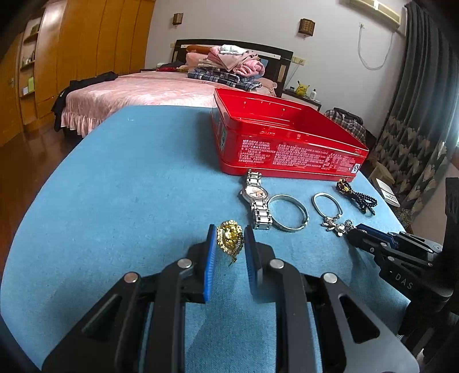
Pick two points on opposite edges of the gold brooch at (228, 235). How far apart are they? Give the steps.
True span ≈ 2.4 cm
Endpoints: (222, 222), (238, 253)
Apparent span = √((238 − 222)² + (253 − 222)²) = 35 px
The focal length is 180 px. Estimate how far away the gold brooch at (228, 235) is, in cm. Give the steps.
Distance = focal length × true span / apparent span = 180 × 2.4 / 35 = 12.3 cm
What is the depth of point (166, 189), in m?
0.172
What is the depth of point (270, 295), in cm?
6.4
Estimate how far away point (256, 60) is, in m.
1.142
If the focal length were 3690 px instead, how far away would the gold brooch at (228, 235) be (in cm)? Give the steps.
Distance = focal length × true span / apparent span = 3690 × 2.4 / 35 = 253.0 cm
